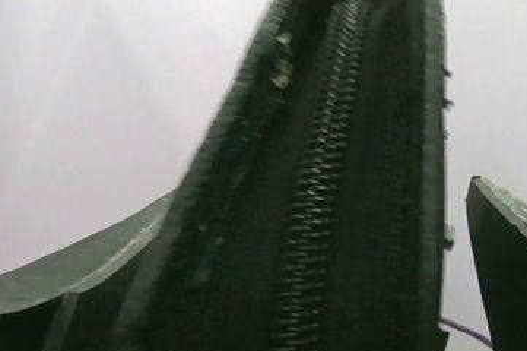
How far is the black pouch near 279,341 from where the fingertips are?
Approx. 0.060 meters.

